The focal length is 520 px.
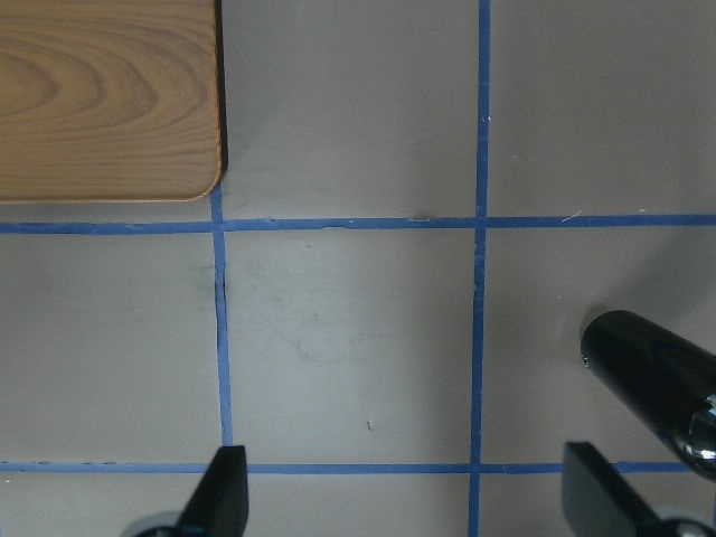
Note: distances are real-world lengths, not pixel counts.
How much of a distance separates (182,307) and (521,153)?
0.34 metres

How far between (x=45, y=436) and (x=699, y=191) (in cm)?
66.3

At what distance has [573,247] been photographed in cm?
47.5

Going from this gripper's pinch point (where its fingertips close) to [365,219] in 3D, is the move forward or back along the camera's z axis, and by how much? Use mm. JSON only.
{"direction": "forward", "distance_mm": 314}

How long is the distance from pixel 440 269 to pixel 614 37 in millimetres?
252

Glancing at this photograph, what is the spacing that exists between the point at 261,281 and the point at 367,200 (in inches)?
4.90

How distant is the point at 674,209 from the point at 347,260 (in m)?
0.30

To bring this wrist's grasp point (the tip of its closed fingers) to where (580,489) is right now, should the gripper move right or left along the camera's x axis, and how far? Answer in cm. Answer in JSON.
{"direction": "right", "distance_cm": 4.5}

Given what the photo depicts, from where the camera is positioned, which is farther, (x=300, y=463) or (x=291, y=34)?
(x=300, y=463)

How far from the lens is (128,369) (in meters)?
0.50

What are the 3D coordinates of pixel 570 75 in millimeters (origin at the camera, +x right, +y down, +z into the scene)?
(182, -169, 454)

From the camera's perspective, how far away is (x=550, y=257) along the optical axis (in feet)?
1.56

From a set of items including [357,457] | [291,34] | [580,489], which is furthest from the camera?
[357,457]

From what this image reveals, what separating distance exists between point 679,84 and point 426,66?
22.3 centimetres

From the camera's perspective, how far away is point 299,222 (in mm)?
476

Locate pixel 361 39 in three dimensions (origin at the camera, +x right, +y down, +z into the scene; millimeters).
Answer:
(-1, -200, 454)

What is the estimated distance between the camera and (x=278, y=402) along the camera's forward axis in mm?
500

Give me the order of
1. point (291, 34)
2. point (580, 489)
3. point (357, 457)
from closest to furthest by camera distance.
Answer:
point (580, 489) → point (291, 34) → point (357, 457)

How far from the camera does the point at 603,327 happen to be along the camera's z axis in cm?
45.6

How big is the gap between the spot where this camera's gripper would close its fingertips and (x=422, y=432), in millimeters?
358

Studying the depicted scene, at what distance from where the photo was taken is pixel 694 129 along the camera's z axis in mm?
459

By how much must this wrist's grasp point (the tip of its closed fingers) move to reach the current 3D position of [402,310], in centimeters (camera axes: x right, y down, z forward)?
(2.5, -1.8, 32.5)

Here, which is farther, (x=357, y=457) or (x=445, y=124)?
(x=357, y=457)

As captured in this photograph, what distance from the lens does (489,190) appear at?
469 mm

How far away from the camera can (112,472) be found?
0.51 m

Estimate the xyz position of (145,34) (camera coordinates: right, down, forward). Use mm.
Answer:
(-190, -205, 453)
